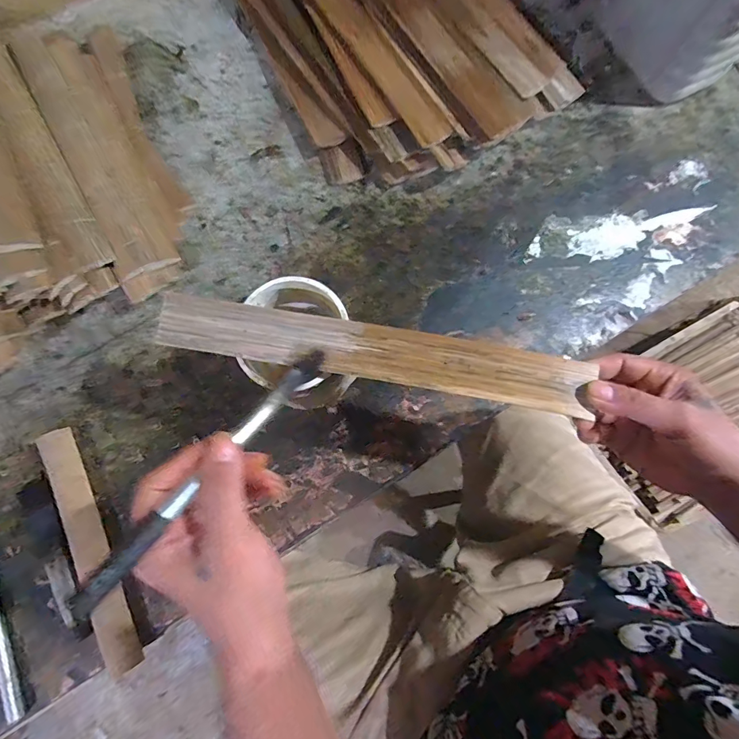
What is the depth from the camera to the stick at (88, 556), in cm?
39.3
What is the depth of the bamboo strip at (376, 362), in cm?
32.1
